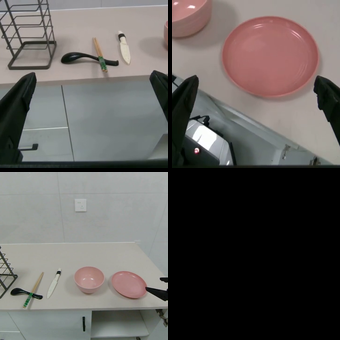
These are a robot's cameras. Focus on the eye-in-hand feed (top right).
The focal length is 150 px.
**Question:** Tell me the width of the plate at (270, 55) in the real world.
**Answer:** 171 mm.

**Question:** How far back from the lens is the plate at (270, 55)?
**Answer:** 287 mm.

